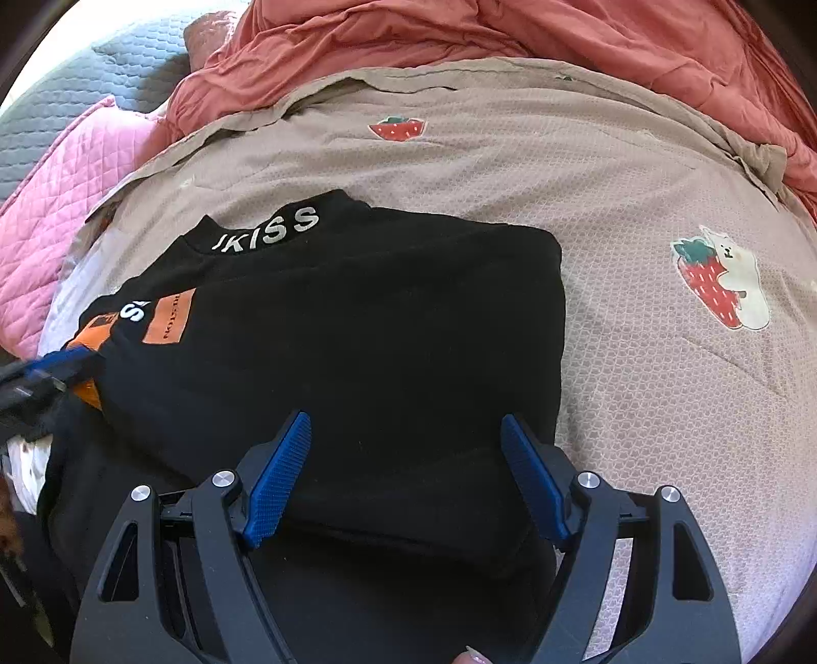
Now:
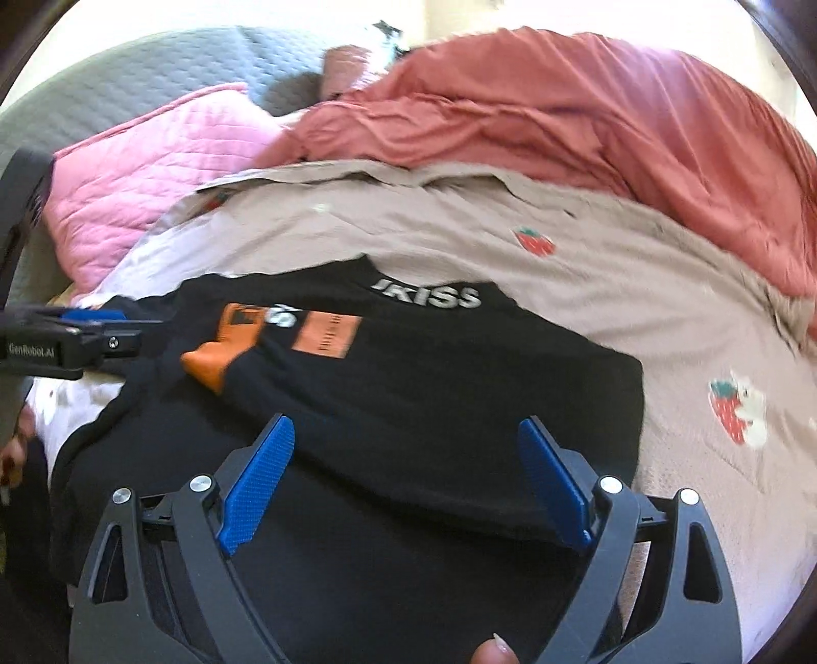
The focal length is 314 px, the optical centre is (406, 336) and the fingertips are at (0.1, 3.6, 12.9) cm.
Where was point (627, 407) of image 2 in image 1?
[541, 303]
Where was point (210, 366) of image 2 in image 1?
[90, 389]
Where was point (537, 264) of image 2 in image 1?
[398, 150]
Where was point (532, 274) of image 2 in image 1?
[394, 163]
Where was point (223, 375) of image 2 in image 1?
[97, 390]
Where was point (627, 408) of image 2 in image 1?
[542, 304]
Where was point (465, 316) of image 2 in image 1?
[307, 242]
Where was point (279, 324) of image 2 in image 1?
[130, 320]
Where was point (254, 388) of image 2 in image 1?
[120, 398]
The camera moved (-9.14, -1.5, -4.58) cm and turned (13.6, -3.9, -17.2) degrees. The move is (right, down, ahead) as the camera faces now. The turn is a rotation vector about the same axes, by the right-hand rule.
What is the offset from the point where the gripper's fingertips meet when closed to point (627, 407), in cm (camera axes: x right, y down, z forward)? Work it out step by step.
Same point in image 1: (541, 303)
Lens distortion: too large to triangulate
Depth by eye ≈ 17.3 cm
Right of the camera ≈ 15.3 cm
Down from the camera ≈ 5.0 cm
Offset = (right, down, depth) - fingertips = (15.3, 5.0, 17.3) - (0.1, 3.6, 12.9) = (15.2, 1.4, 4.4) cm
Between the fingers? no
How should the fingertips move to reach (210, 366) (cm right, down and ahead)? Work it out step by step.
Same point in image 1: (90, 389)
Lens distortion: too large to triangulate
Depth by eye ≈ 20.0 cm
Right of the camera ≈ -14.6 cm
Down from the camera ≈ 2.3 cm
Offset = (right, down, depth) - fingertips = (-14.6, 2.3, 20.0) - (0.1, 3.6, 12.9) = (-14.7, -1.3, 7.1) cm
Between the fingers? no
